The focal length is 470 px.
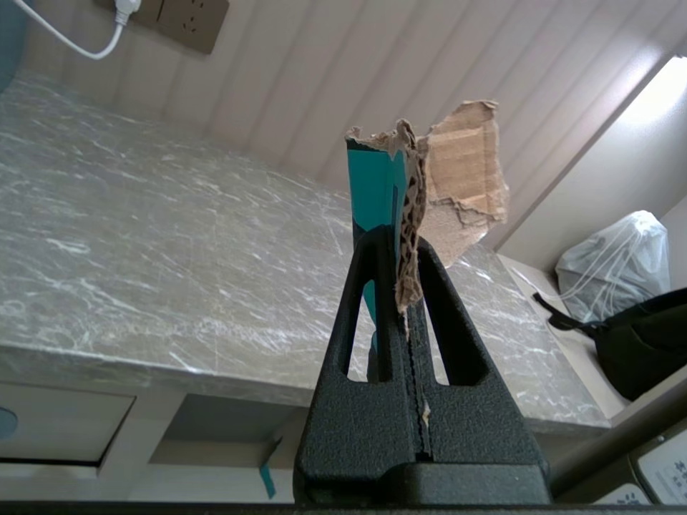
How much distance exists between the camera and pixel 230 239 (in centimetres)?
64.0

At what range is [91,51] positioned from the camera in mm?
681

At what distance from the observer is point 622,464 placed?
2.516 feet

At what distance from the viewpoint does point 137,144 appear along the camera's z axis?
0.690 metres

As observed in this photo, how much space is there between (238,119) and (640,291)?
0.945 metres

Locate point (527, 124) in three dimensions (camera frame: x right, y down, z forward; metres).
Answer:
(0.378, -0.274, 0.944)

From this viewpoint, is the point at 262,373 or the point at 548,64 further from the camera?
the point at 548,64

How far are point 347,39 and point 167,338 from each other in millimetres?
551

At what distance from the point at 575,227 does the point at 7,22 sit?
1176mm

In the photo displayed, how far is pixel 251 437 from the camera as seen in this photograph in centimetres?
87.2

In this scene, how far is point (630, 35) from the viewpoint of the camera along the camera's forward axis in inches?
34.21

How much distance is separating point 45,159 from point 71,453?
0.368 m

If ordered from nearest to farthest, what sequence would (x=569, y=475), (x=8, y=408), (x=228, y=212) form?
(x=8, y=408) < (x=228, y=212) < (x=569, y=475)

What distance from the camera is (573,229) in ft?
3.834

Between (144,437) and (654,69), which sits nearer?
(144,437)

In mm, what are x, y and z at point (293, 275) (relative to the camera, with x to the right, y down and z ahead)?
(-70, 25, 657)

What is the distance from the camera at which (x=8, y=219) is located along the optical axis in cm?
46.9

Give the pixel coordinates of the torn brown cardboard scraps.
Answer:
(459,172)
